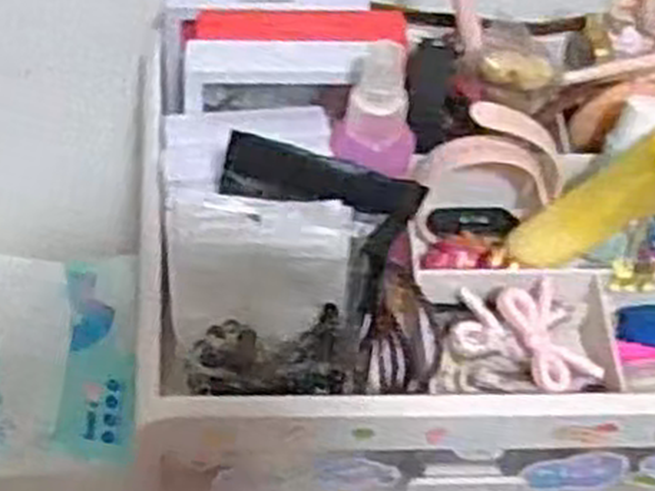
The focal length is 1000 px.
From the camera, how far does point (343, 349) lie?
1.295ft

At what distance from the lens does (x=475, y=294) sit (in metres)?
0.430

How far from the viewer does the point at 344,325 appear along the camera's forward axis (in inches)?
15.44

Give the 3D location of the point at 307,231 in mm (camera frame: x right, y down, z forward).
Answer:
(-8, -5, 372)

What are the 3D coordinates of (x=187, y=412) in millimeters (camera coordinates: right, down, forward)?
(-54, 64, 377)

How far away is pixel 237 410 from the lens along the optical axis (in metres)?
0.377

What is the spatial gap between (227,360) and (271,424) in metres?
0.030

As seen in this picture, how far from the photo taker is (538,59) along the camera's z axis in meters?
0.455

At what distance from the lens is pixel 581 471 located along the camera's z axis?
44.4cm

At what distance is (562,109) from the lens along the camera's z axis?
1.556 feet

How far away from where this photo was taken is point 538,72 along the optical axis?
17.90 inches

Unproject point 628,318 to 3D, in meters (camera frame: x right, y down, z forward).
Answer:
(0.129, 0.032, 0.451)

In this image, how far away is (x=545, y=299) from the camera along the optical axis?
42.5 centimetres
